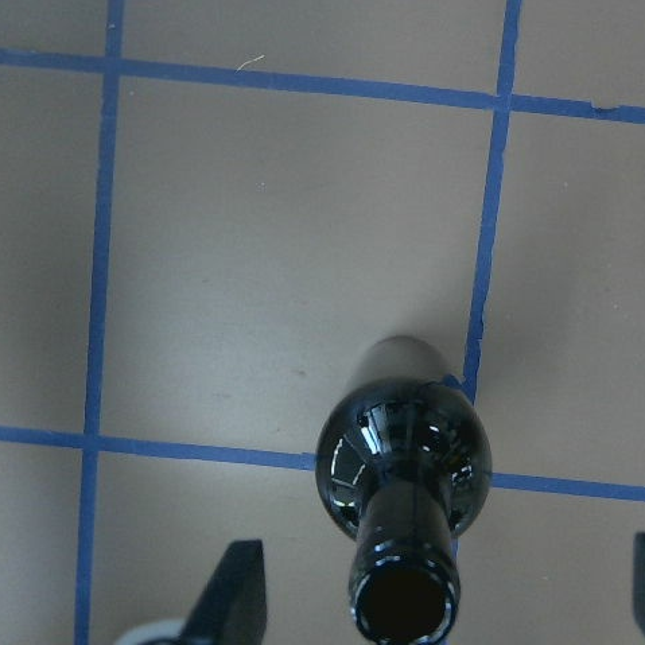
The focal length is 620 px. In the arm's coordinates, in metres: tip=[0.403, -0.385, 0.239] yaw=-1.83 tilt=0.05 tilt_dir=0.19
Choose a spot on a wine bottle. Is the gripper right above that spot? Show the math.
Wine bottle: at (396, 453)
Going straight down, the gripper lands at: (442, 523)
Error right in the picture ≈ -0.014 m
Error up in the picture ≈ 0.008 m
Picture right, in the arm's axes = (cos(yaw), sin(yaw)) = (cos(-1.83), sin(-1.83)) = (-0.256, -0.967)
Picture up, in the arm's axes = (-sin(yaw), cos(yaw)) = (0.967, -0.256)
Move = error right · picture right + error up · picture up = -0.014 · (-0.256, -0.967) + 0.008 · (0.967, -0.256) = (0.011, 0.011) m
Goal = tip + move = (0.403, -0.385) + (0.011, 0.011) = (0.414, -0.374) m
Distance to move = √(0.011² + 0.011²) = 0.016 m
Lined up (within 0.02 m)? 0.016 < 0.02, so yes
